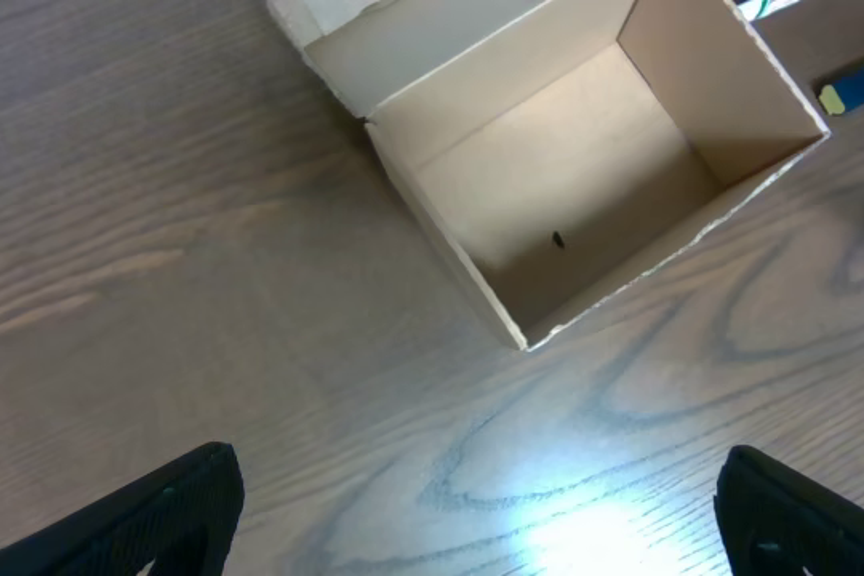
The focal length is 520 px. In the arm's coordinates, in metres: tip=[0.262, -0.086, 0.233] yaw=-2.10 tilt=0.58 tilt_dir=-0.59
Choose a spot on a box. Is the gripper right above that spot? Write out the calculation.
Box: at (586, 122)
Spot straight below the gripper: (455, 387)
Gap right in the image: about 0.088 m
Gap up in the image: about 0.181 m
Image right, in the arm's axes = (cos(yaw), sin(yaw)) = (cos(-2.10), sin(-2.10)) = (-0.505, -0.863)
Image up, in the arm's axes = (-sin(yaw), cos(yaw)) = (0.863, -0.505)
Move = gap right * image right + gap up * image up = 0.088 * (-0.505, -0.863) + 0.181 * (0.863, -0.505) = (0.112, -0.167) m
Target = tip + move = (0.262, -0.086) + (0.112, -0.167) = (0.374, -0.253) m
Length of the move = sqrt(0.112^2 + (-0.167)^2) = 0.201 m
Lined up (within 0.02 m)? 0.201 >= 0.02, so no
